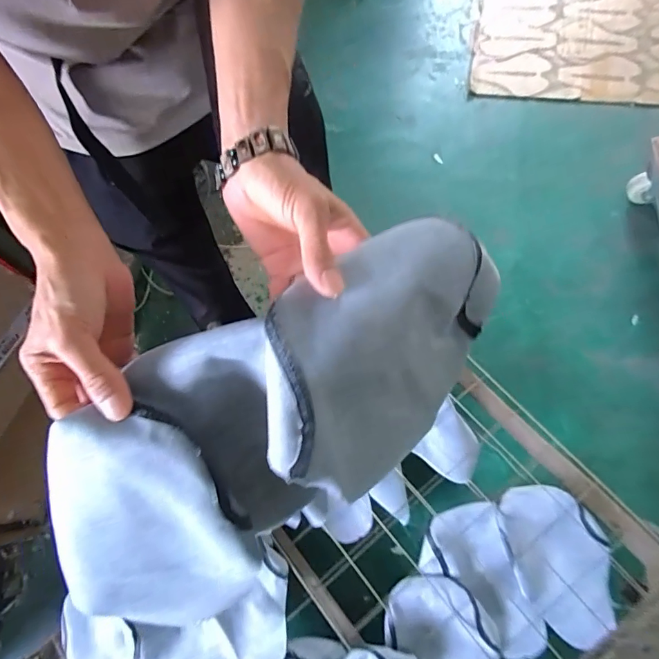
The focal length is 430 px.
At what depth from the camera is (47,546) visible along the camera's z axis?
114.6 centimetres

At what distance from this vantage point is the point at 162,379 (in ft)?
1.012

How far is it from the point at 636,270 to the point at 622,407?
40.8 centimetres

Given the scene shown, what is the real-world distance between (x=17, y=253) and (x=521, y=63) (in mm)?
1705

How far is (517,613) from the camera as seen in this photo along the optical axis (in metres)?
0.875

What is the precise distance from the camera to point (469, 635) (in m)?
0.856

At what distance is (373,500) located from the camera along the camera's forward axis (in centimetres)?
97.5

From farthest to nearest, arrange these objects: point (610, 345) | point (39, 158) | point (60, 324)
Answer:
point (610, 345) → point (39, 158) → point (60, 324)

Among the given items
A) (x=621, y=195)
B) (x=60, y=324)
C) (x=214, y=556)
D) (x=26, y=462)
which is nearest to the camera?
(x=60, y=324)

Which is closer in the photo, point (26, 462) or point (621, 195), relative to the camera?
point (26, 462)

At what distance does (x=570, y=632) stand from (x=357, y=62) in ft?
6.061

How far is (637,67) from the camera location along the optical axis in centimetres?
154.3

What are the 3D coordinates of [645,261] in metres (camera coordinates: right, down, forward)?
(0.876, -0.190, 1.279)

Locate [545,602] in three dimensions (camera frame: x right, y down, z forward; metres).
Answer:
(0.422, 0.538, 0.876)

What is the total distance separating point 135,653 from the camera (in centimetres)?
84.6

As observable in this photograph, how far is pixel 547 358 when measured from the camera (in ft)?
4.081

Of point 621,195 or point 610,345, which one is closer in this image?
point 610,345

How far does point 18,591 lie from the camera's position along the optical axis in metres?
1.121

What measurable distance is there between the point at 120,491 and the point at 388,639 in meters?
0.811

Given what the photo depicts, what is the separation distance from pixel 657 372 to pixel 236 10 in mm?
1265

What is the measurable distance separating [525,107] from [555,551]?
1.383m

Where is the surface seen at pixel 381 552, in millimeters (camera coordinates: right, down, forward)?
(124, 551, 1075)

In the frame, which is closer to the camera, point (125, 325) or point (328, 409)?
point (328, 409)
